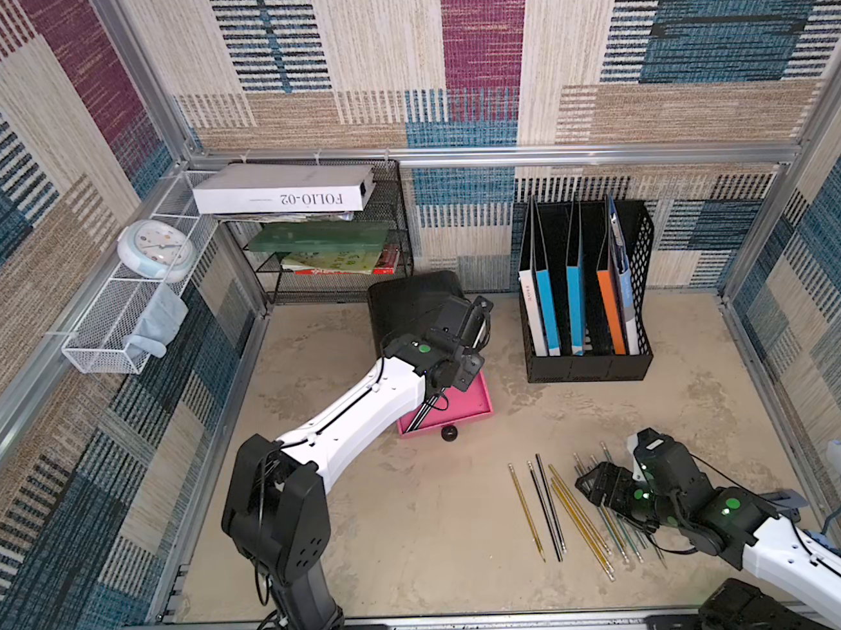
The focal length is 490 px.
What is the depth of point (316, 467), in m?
0.470
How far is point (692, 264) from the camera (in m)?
1.215
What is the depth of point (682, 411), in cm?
102.4
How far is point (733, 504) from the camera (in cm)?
58.7
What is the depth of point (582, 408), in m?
1.028
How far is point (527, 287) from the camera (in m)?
0.868
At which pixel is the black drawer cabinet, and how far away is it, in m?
(395, 317), 0.975 m
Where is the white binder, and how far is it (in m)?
(530, 294), 0.882 m
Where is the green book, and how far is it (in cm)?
(360, 235), 104.5 cm
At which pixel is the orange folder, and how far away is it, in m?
(604, 277), 0.872 m
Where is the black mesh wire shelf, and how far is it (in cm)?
(291, 257), 101.6 cm
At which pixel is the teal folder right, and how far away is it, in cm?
(576, 271), 85.3 cm
